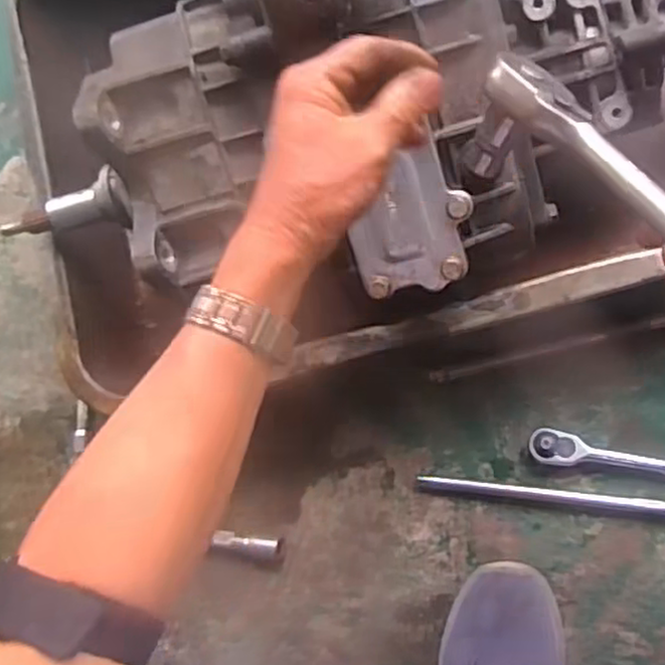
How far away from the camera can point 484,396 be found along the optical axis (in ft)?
2.007

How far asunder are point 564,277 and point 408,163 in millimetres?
140

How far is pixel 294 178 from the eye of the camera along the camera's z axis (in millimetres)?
339

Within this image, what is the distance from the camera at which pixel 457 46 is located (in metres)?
0.464

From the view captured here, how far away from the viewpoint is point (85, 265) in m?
0.676

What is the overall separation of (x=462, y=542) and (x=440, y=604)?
5.9 cm

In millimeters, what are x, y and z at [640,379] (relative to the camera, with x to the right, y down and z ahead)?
(265, 41, 565)

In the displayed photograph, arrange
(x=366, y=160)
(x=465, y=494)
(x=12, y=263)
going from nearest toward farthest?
1. (x=366, y=160)
2. (x=465, y=494)
3. (x=12, y=263)

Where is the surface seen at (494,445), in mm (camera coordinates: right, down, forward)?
(146, 100, 606)

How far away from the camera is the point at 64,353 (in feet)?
2.072

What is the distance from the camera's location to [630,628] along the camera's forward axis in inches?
21.65

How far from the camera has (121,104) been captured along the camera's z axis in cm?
52.4

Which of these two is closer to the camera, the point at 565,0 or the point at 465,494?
the point at 565,0

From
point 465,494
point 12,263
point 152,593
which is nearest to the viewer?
point 152,593

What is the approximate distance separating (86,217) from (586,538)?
19.27 inches

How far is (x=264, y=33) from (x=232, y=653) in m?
0.538

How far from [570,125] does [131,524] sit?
0.266 m

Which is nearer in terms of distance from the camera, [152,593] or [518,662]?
[152,593]

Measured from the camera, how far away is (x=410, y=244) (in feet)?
1.600

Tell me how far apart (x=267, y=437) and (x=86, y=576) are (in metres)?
0.385

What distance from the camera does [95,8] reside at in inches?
26.05

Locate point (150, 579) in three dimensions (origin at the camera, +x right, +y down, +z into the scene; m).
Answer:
(-0.072, 0.102, 0.304)
